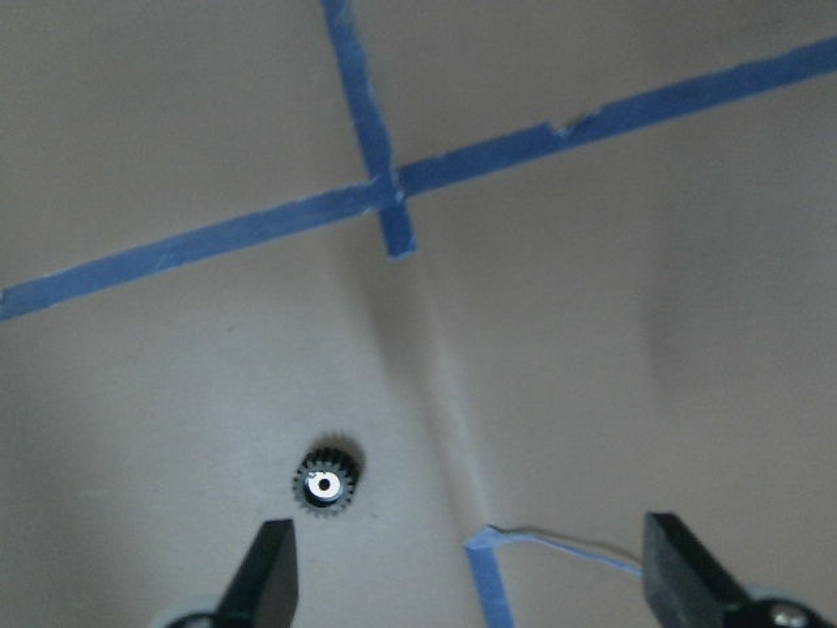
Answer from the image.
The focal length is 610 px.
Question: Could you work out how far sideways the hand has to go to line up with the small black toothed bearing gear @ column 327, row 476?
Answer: 1.7 inches to the left

